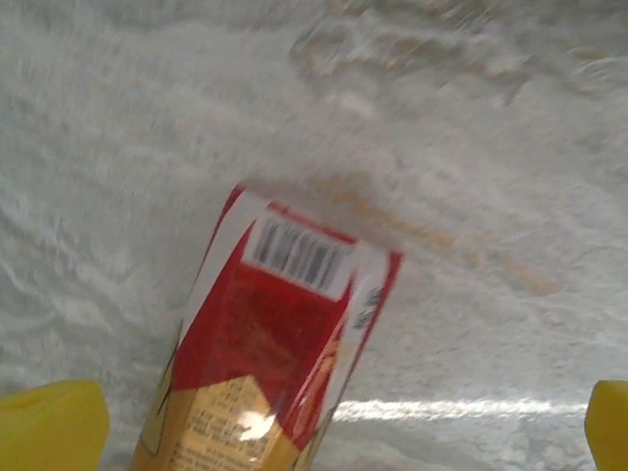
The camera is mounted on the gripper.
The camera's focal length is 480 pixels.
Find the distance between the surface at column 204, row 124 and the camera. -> ~8.6 inches
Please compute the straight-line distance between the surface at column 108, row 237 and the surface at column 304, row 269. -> ~4.6 inches
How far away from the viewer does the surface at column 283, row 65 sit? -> ~8.5 inches
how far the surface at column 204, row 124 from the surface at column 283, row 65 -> ~1.8 inches
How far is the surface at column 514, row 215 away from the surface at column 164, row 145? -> ~6.4 inches
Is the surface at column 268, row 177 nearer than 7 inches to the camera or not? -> No
